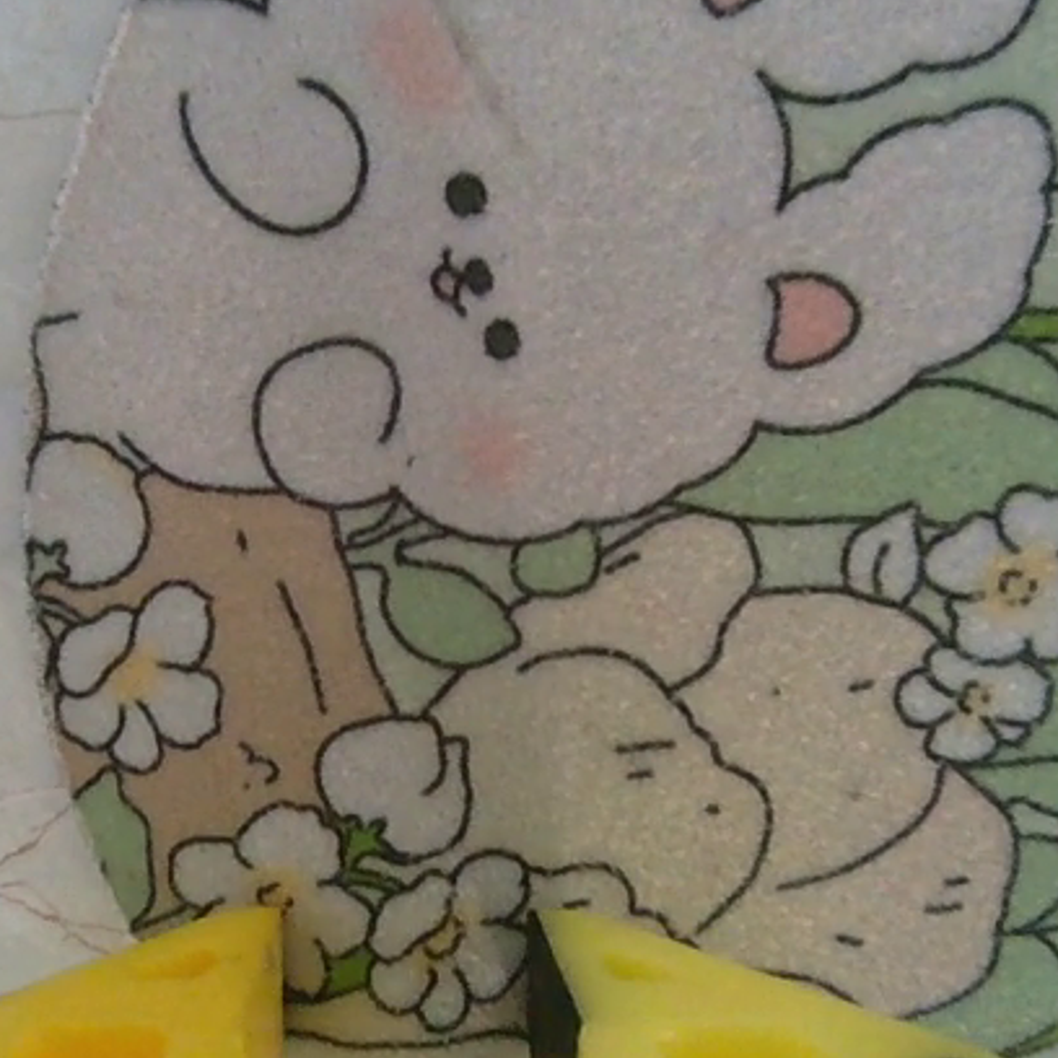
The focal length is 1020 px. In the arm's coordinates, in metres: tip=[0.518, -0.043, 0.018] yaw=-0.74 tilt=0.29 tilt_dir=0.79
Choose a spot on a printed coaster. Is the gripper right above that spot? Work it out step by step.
Printed coaster: pixel (615, 473)
Where the gripper would land: (411, 960)
Offset right in the picture ≈ 0.016 m
Offset up in the picture ≈ 0.045 m
Picture right, in the arm's axes = (cos(yaw), sin(yaw)) = (cos(-0.74), sin(-0.74)) = (0.738, -0.674)
Picture up, in the arm's axes = (-sin(yaw), cos(yaw)) = (0.674, 0.738)
Move = offset right × picture right + offset up × picture up = 0.016 × (0.738, -0.674) + 0.045 × (0.674, 0.738) = (0.042, 0.022) m
Target = tip + move = (0.518, -0.043) + (0.042, 0.022) = (0.560, -0.021) m
Length of the move = √(0.042² + 0.022²) = 0.047 m
Lined up (within 0.02 m)? 0.047 ≥ 0.02, so no
